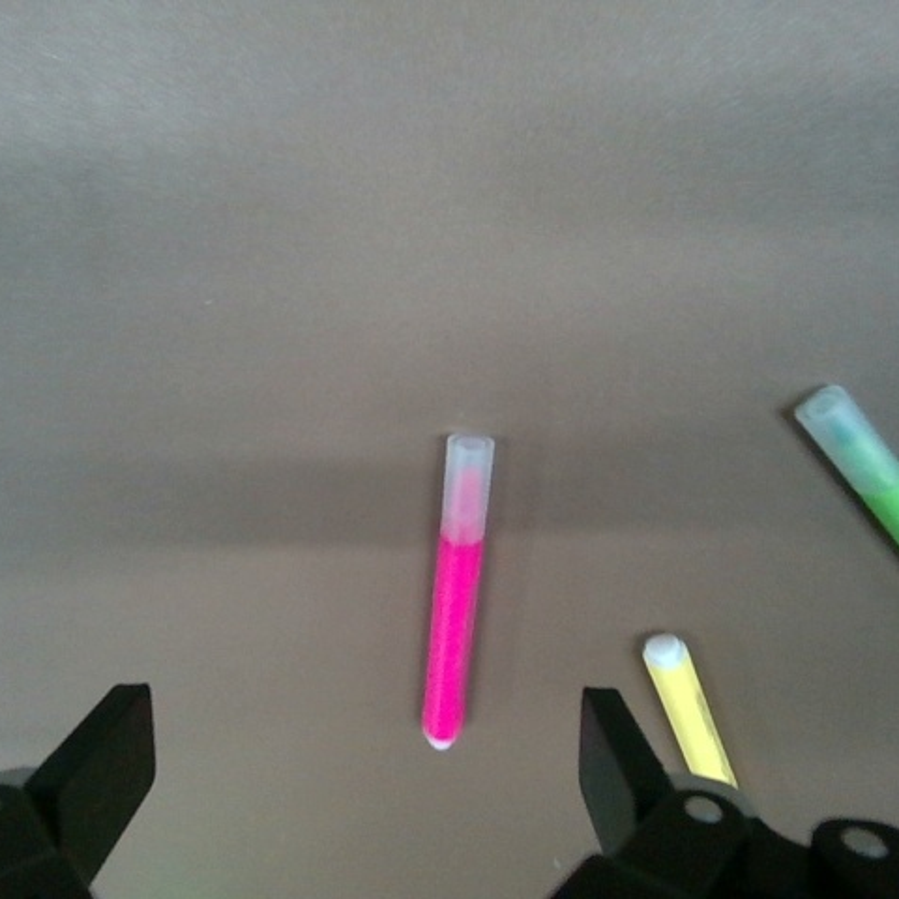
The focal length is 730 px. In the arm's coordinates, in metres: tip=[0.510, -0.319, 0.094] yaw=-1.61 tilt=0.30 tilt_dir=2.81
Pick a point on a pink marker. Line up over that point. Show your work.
Pink marker: pixel (471, 454)
Going straight down, the gripper lands at: (407, 527)
Gap right in the picture ≈ 0.022 m
Gap up in the picture ≈ 0.031 m
Picture right, in the arm's axes = (cos(yaw), sin(yaw)) = (cos(-1.61), sin(-1.61)) = (-0.039, -0.999)
Picture up, in the arm's axes = (-sin(yaw), cos(yaw)) = (0.999, -0.039)
Move = gap right × picture right + gap up × picture up = 0.022 × (-0.039, -0.999) + 0.031 × (0.999, -0.039) = (0.030, -0.023) m
Target = tip + move = (0.510, -0.319) + (0.030, -0.023) = (0.540, -0.342) m
Length of the move = √(0.030² + (-0.023)²) = 0.038 m
Already lined up (within 0.02 m)? 0.038 ≥ 0.02, so no
